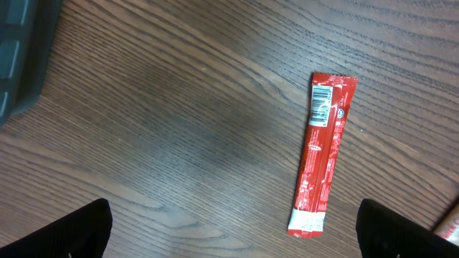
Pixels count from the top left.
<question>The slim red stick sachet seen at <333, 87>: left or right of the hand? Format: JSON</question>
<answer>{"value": "right"}</answer>
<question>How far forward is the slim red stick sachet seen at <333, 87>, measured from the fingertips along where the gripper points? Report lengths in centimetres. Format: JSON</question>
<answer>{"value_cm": 11.3}</answer>
